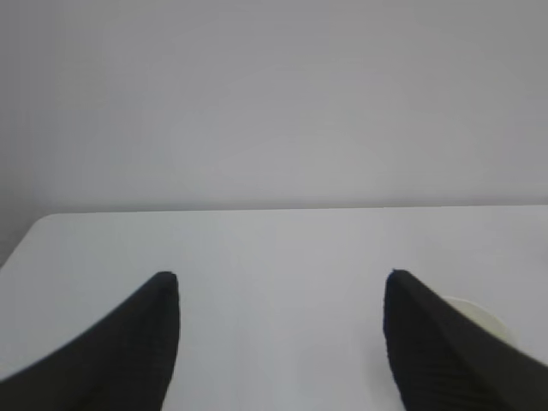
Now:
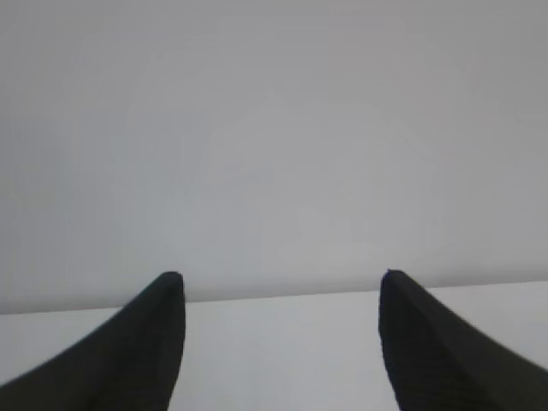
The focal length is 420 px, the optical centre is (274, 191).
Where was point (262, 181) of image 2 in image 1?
[261, 107]
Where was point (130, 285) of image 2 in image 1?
[159, 185]
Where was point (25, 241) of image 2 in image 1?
[84, 144]
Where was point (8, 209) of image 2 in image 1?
[73, 118]
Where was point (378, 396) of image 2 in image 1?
[335, 254]
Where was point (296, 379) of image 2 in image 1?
[279, 244]
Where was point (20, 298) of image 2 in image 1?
[75, 191]
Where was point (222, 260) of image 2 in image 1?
[228, 169]
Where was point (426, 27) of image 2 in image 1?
out of view
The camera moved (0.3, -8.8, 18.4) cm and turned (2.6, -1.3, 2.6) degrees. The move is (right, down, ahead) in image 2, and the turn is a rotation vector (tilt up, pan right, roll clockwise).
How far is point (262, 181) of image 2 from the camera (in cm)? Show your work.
Same point in image 1: (261, 107)
Lens distortion: small
With the camera's turn undone = (261, 107) rotated by (-2.6, 1.3, -2.6) degrees = (267, 127)
Parallax in y = 127 - 181 = -54 px
Pixels from centre = 127 - 191 = -64 px
Depth = (focal length * move down - pixels from centre * move ahead) / parallax = (420 * (-8.8) - (-64) * 18.4) / (-54) = (-3696 - (-1177.6)) / (-54) = -2518.4 / (-54) = 46.6 cm
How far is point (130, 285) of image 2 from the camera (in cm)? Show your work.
Same point in image 1: (159, 185)
Lens distortion: small
With the camera's turn undone = (159, 185) rotated by (-2.6, 1.3, -2.6) degrees = (169, 209)
Parallax in y = 209 - 285 = -76 px
Pixels from centre = 209 - 191 = 18 px
Depth = (focal length * move down - pixels from centre * move ahead) / parallax = (420 * (-8.8) - 18 * 18.4) / (-76) = (-3696 - 331.2) / (-76) = -4027.2 / (-76) = 53.0 cm
